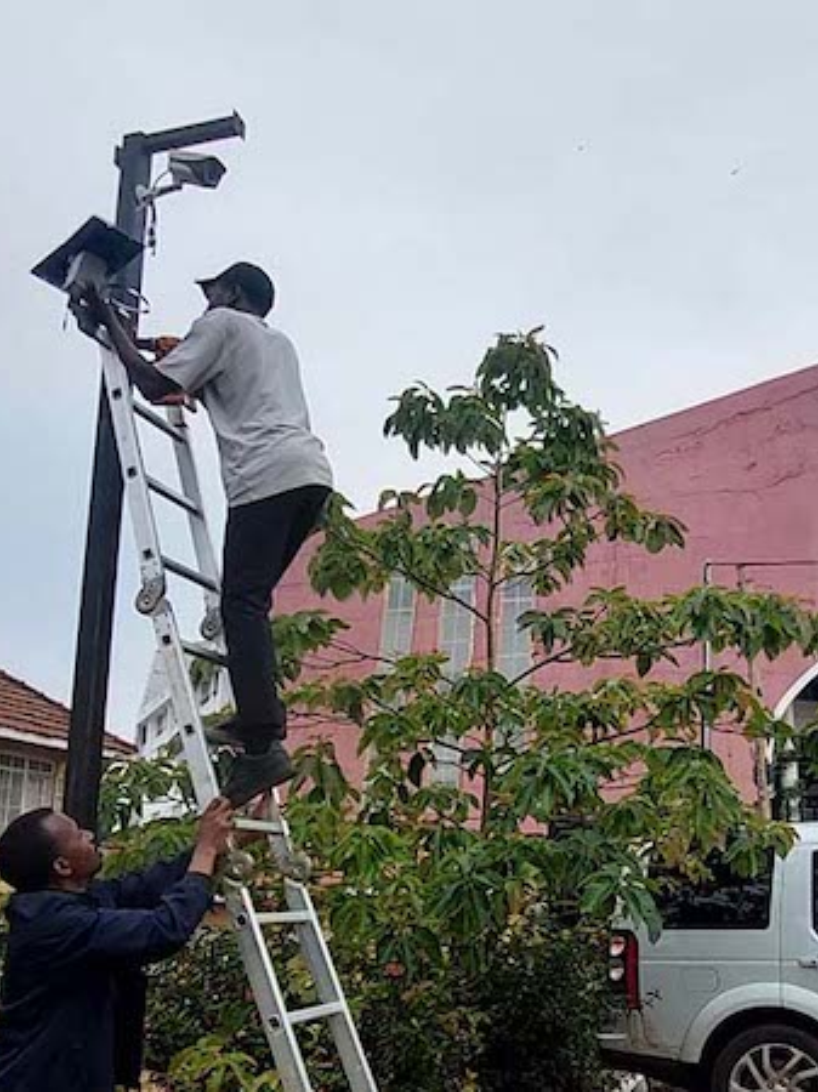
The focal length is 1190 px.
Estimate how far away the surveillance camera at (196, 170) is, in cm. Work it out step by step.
Endpoints: (166, 167), (226, 173)
Actual size ~ 22.7 cm
Size in pixels = sqrt((226 - 166)**2 + (173 - 167)**2) = 60 px
Depth = focal length * actual size / size in pixels = 1190 * 22.7 / 60 = 450.2 cm
